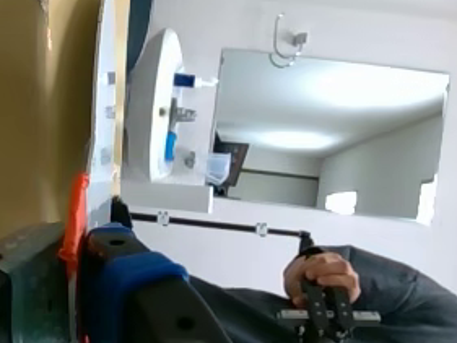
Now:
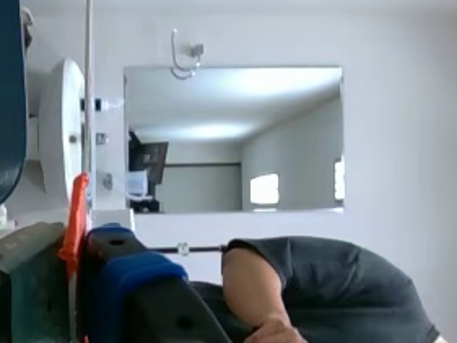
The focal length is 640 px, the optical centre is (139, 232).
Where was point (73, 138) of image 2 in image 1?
[163, 112]
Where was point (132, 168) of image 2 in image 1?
[216, 150]
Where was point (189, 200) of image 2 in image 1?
[268, 194]
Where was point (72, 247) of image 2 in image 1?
on the gripper
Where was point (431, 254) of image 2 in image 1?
out of view
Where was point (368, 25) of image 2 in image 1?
out of view
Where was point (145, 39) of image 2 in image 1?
[247, 24]
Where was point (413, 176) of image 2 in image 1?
out of view
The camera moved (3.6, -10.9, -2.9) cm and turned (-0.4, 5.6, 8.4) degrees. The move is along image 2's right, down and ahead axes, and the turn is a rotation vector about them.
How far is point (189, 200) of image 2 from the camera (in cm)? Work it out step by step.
Same point in image 1: (268, 194)
Lens distortion: small
Without the rotation = (268, 194) rotated by (0.4, -5.6, -8.4) degrees = (197, 176)
Shift in y = 176 - 200 = -24 px
Pixels from centre = 176 - 232 = -56 px
Depth = (focal length * move down - pixels from centre * move ahead) / shift = (640 * (-10.9) - (-56) * (-2.9)) / (-24) = (-6976 - 162.4) / (-24) = -7138.4 / (-24) = 297.4 cm
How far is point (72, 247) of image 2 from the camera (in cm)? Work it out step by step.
Same point in image 1: it moves with the camera, so can't triangulate
Depth by eye: about 11.2 cm
